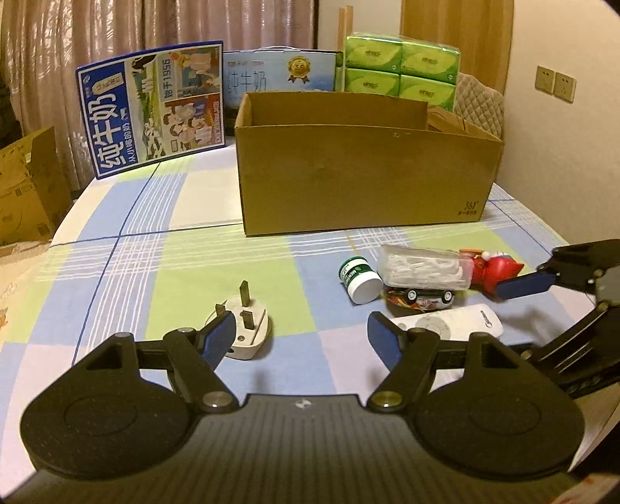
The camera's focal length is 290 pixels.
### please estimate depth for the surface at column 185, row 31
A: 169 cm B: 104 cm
B

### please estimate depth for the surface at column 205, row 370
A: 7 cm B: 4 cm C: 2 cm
A

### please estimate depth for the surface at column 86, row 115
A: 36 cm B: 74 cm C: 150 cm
A

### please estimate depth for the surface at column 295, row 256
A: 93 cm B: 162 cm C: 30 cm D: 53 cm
C

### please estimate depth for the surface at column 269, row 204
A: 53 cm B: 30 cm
B

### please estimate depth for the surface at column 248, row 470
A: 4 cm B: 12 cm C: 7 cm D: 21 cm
A

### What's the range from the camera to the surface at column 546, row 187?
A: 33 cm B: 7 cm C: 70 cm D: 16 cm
C

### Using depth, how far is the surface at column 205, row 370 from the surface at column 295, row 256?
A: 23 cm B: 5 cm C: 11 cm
A

